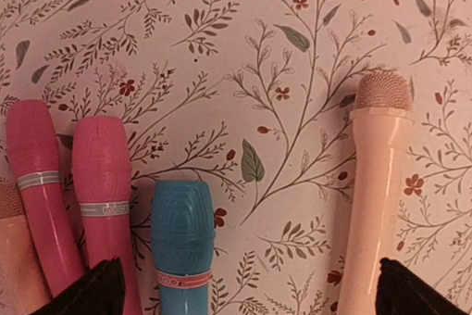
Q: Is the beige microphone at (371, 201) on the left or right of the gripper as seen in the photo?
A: right
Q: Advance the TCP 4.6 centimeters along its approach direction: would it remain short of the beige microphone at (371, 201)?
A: yes
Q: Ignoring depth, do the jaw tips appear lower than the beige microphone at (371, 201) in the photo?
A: yes
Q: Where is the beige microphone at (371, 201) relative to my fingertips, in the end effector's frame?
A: right 8.4 centimeters, down 4.9 centimeters and forward 9.6 centimeters
